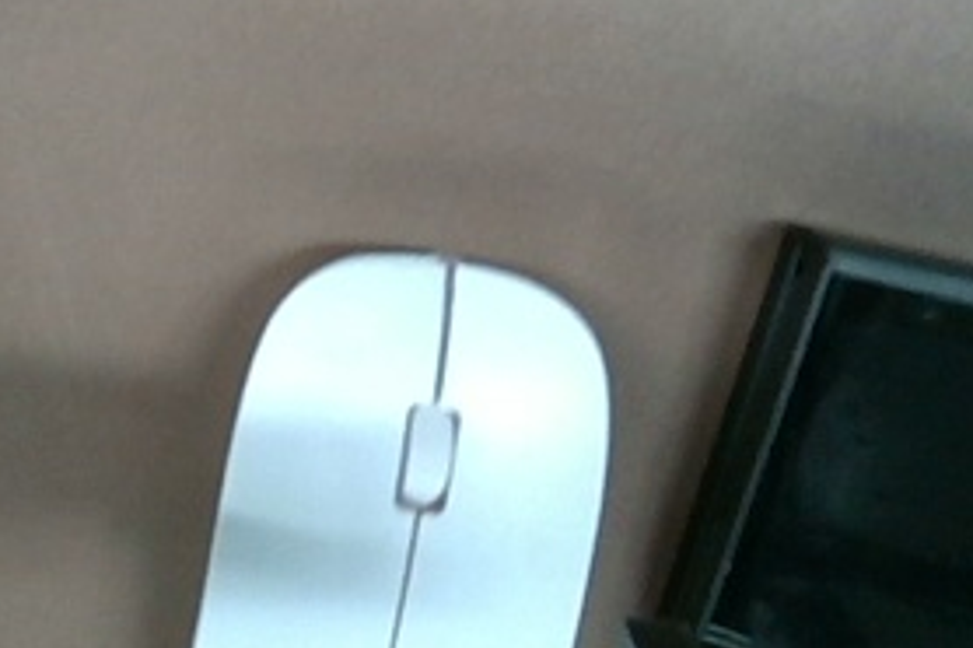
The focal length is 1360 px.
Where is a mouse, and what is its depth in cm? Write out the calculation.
Location: (393, 565)
Edges: (212, 546), (579, 620)
Apparent size = sqrt((579 - 212)**2 + (620 - 546)**2) = 374 px
Actual size ~ 5.6 cm
Depth = focal length * actual size / apparent size = 1360 * 5.6 / 374 = 20.4 cm
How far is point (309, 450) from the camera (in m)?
0.194
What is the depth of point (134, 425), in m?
0.212
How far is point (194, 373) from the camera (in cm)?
21.1
